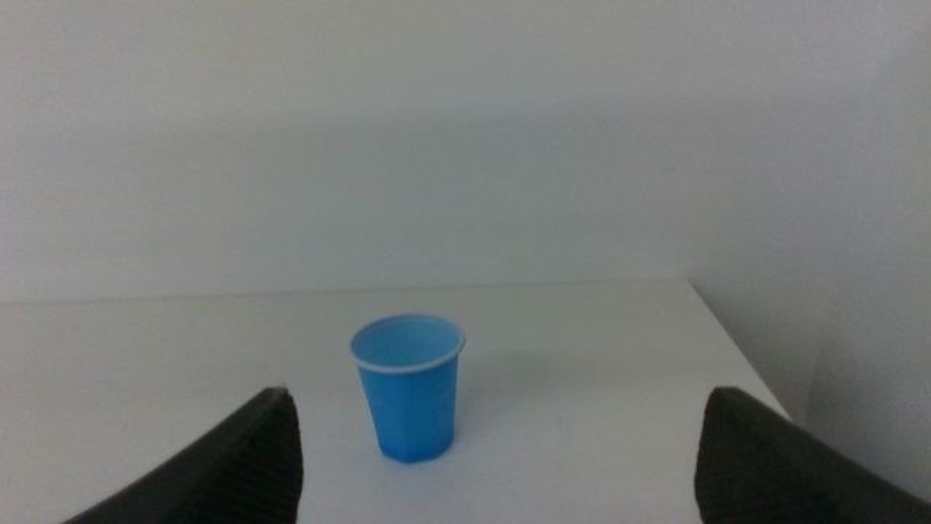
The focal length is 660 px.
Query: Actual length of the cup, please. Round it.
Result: 9 cm.
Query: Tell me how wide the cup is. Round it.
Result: 5 cm.
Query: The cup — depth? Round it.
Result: 43 cm.
